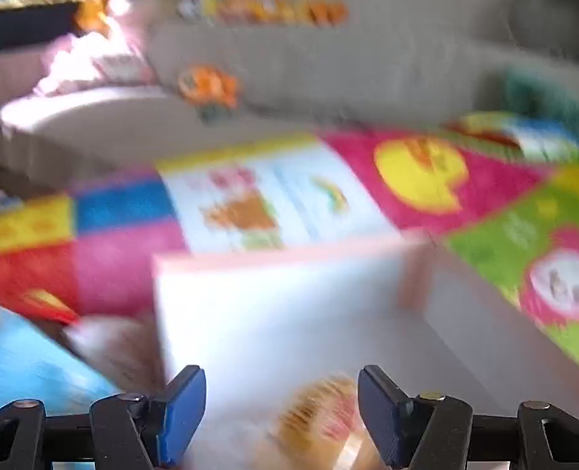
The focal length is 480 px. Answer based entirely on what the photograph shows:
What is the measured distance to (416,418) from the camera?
0.099m

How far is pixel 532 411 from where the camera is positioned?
0.286ft

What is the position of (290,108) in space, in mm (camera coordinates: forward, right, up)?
(1361, 3, 372)

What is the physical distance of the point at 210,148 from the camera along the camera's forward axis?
1.064 meters

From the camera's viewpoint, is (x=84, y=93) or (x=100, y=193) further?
(x=84, y=93)

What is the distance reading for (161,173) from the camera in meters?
0.495

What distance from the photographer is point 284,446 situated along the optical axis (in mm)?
195

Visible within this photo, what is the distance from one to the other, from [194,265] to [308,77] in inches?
44.59

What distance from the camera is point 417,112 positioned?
1.099 metres

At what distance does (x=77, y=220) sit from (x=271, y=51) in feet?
3.699

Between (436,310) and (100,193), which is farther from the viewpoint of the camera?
(100,193)

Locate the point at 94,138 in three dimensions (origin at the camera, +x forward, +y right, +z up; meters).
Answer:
(1.144, -0.503, 0.256)

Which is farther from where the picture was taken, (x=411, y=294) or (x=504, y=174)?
(x=504, y=174)

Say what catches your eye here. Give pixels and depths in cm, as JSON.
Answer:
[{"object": "wrapped orange bun", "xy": [319, 438], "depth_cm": 19.0}, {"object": "blue packet", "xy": [37, 368], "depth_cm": 15.9}]

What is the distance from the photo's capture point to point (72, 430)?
8.6cm

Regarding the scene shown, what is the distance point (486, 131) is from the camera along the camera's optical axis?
23.40 inches

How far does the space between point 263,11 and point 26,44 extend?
1.150 meters

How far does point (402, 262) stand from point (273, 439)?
0.567 feet
